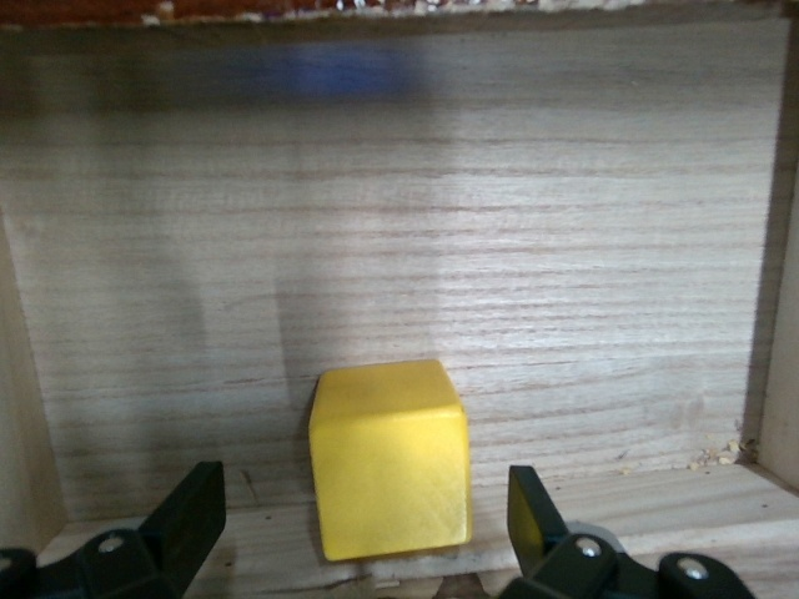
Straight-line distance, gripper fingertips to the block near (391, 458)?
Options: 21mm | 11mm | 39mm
21mm
